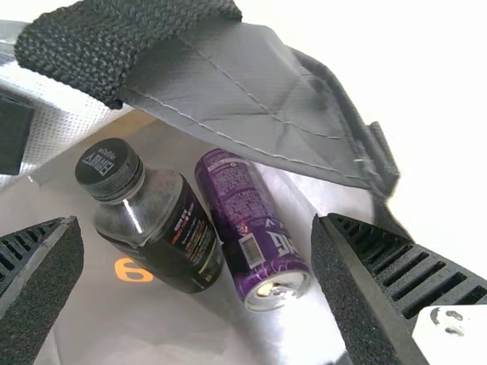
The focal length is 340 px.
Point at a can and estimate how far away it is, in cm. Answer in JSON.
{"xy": [250, 224], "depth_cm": 27.1}
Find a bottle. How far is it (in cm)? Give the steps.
Position in the image: (148, 224)
Opposite edges: (123, 251), (182, 174)
Size in the image = sqrt((182 - 123)^2 + (251 - 174)^2) = 97 px
True size: about 7.1 cm
Distance from the camera = focal length * true size / size in the image = 340 * 7.1 / 97 = 24.9 cm
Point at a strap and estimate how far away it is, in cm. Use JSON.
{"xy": [111, 50], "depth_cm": 7.5}
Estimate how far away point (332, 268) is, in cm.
9.5
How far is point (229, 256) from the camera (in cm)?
27.2
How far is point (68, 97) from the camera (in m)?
0.102
